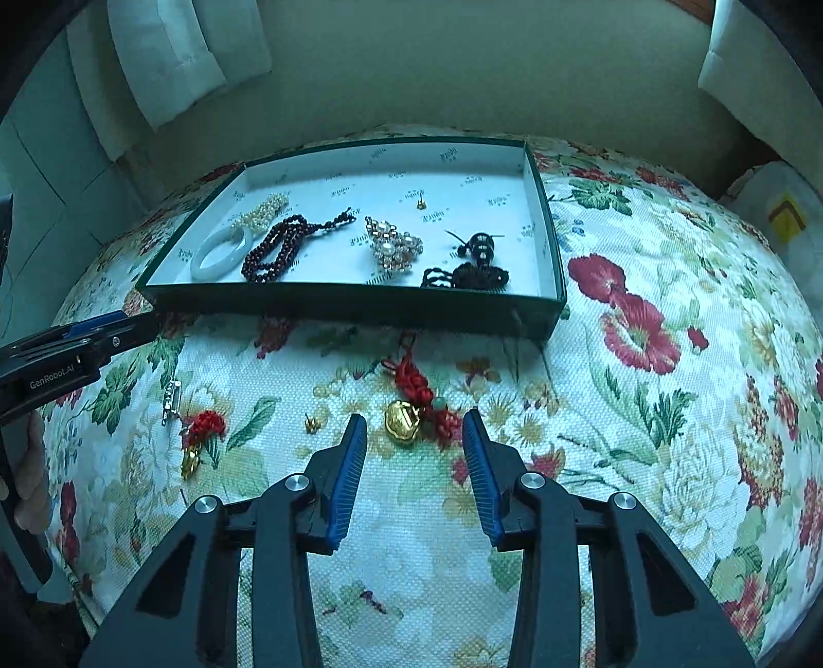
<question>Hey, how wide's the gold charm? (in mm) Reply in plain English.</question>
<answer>It's about 17 millimeters across.</answer>
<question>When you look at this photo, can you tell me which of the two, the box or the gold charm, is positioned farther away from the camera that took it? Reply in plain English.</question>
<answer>I think the box.</answer>
